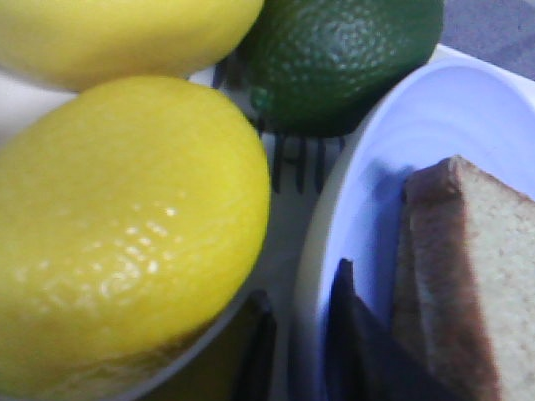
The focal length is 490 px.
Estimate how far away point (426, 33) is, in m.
0.16
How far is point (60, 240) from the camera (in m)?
0.09
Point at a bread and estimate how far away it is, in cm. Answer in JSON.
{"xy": [522, 289], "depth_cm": 15.7}
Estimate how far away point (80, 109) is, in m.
0.10
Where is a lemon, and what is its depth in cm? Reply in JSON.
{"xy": [132, 195], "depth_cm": 9.1}
